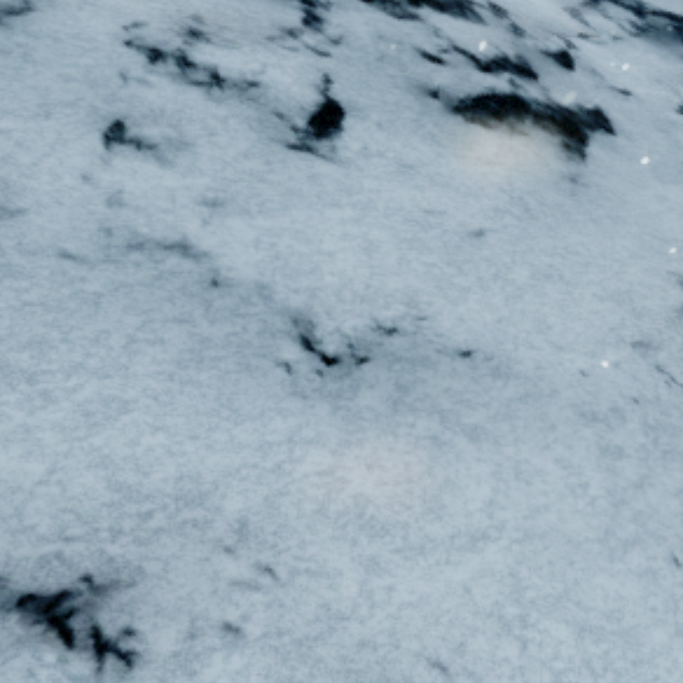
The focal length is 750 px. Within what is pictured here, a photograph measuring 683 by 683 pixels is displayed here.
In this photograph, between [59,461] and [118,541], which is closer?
[118,541]

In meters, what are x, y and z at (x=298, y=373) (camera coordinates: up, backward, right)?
(-0.14, -3.76, -0.19)

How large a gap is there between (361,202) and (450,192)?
0.92 m

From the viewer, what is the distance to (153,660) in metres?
2.56

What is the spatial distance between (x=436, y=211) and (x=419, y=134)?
3.71ft

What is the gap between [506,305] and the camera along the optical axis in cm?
474

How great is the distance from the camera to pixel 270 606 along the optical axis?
283cm

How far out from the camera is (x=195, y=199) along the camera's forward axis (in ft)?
14.6

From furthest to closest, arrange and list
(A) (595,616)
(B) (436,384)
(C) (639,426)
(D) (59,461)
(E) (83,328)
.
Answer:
(C) (639,426)
(B) (436,384)
(E) (83,328)
(A) (595,616)
(D) (59,461)

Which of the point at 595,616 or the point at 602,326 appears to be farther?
the point at 602,326

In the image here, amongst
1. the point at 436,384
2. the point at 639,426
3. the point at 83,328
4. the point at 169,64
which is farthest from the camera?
the point at 169,64

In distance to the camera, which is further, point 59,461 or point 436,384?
point 436,384

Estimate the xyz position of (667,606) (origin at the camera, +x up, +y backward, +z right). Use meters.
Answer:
(-1.23, -3.40, 1.53)

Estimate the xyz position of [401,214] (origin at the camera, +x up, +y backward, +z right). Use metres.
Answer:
(0.89, -5.11, 0.43)

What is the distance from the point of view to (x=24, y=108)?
15.0ft

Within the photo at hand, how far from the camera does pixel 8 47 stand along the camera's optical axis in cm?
498

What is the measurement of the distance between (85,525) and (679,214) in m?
6.42

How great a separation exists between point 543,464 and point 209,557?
1.80 meters

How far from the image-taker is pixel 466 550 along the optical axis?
3311mm

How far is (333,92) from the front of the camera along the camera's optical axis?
5991mm

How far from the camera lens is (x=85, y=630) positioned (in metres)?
2.58

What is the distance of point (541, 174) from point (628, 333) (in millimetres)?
2161

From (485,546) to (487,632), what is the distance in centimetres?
42
